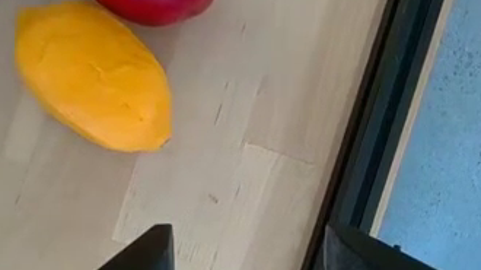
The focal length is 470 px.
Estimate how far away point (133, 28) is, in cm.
22.8
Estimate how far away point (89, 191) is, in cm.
23.1
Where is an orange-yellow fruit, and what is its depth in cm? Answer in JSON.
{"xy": [92, 73], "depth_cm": 18.8}
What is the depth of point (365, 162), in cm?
23.7
